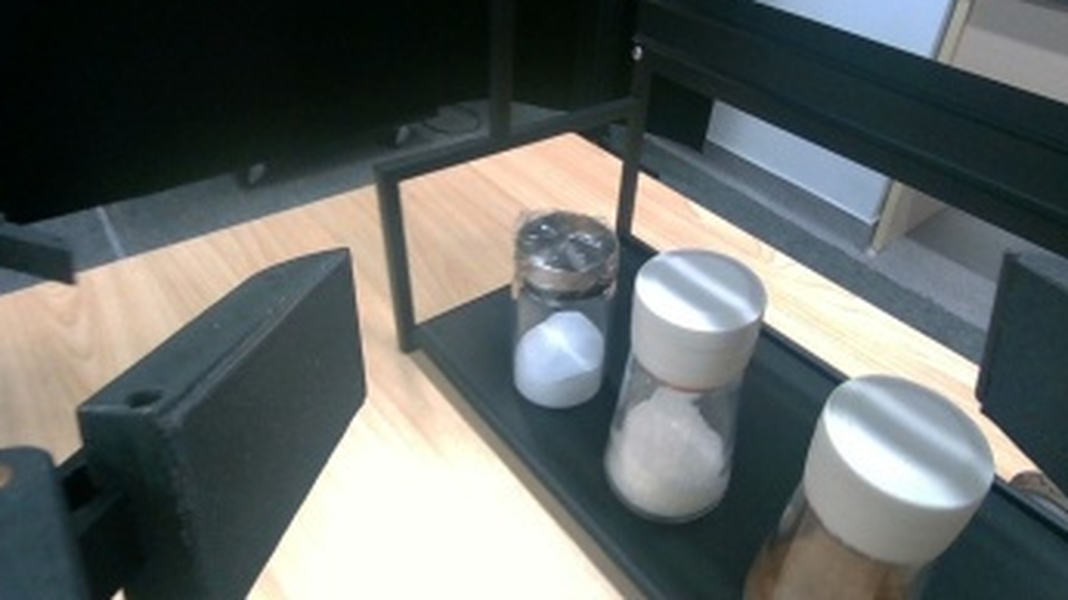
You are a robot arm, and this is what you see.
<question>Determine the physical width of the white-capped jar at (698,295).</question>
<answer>Maybe 5.2 centimetres.</answer>
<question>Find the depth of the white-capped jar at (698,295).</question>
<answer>I'd say 28.6 centimetres.</answer>
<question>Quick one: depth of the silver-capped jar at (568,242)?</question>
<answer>Its depth is about 35.9 centimetres.</answer>
